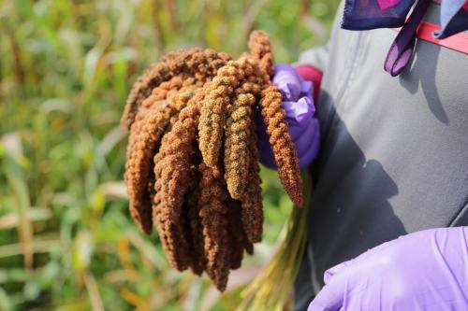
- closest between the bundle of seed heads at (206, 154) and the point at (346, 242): The bundle of seed heads at (206, 154).
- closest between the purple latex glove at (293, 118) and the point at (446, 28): The point at (446, 28).
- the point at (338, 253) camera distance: 70.0cm.
